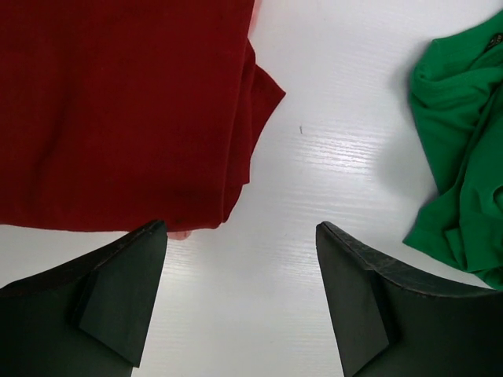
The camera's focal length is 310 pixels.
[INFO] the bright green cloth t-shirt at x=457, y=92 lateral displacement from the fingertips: Right 17.5 centimeters
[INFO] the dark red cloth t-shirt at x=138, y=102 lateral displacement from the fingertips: Left 6.5 centimeters
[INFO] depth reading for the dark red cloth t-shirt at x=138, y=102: 18.9 centimeters
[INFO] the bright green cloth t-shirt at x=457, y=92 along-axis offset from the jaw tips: 14.2 centimeters
